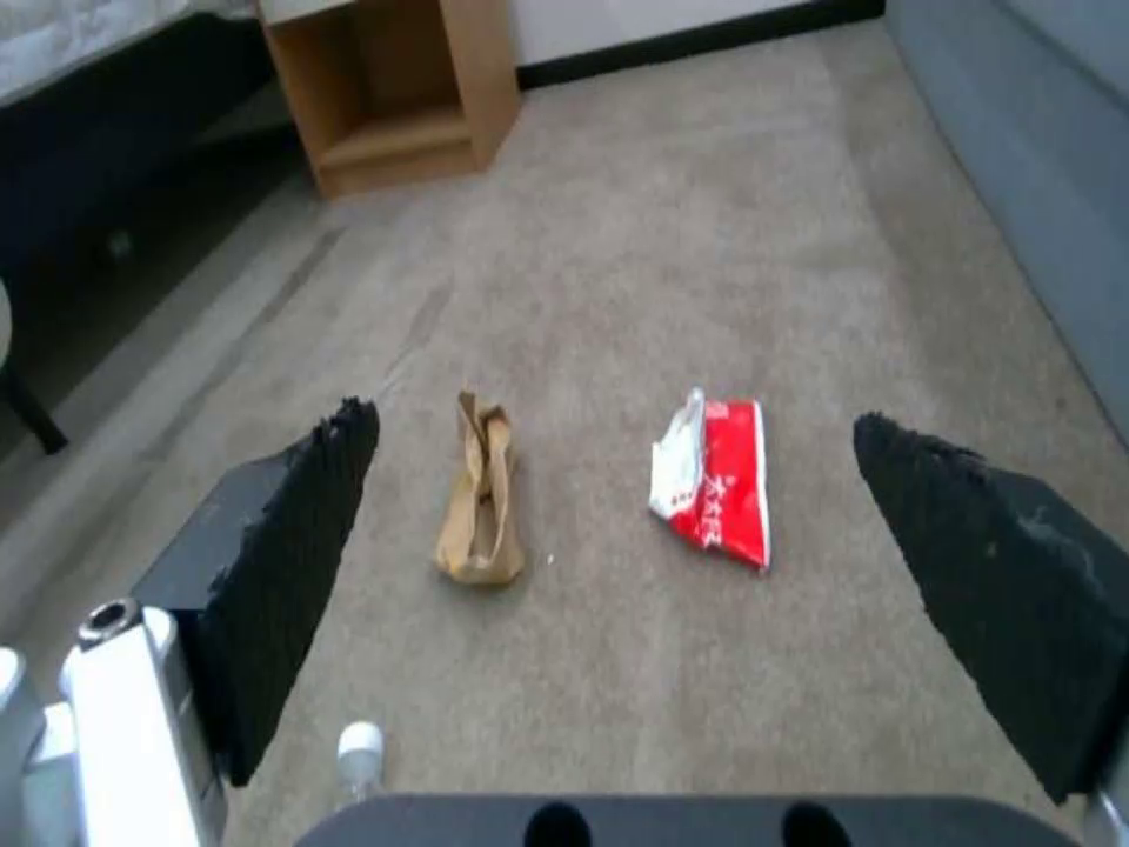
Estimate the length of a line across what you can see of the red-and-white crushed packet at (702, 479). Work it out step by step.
Actual span ~ 10.3 cm
Edges: (652, 479), (765, 479)
Span in the image = 765 - 652 = 113 px
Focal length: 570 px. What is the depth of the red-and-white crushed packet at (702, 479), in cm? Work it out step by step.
Depth = focal length * actual span / span in the image = 570 * 10.3 / 113 = 52.0 cm
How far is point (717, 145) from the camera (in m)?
1.016
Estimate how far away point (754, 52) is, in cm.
127.3
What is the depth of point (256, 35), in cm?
123.2
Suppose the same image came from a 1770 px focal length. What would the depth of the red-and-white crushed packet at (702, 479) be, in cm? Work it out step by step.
Depth = focal length * actual span / span in the image = 1770 * 10.3 / 113 = 161.3 cm
